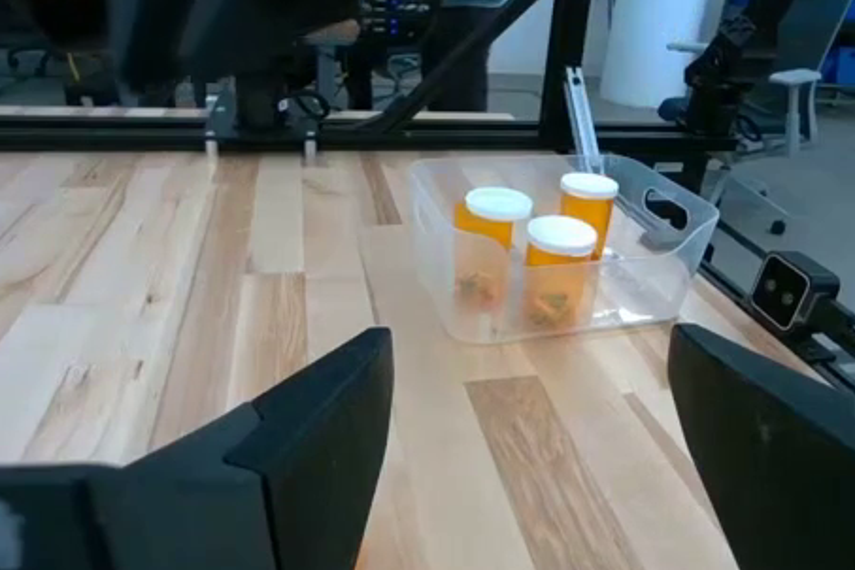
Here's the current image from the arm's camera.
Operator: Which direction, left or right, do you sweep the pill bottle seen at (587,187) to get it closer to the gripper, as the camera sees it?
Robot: Left
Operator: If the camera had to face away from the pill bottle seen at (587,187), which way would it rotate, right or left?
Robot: Left
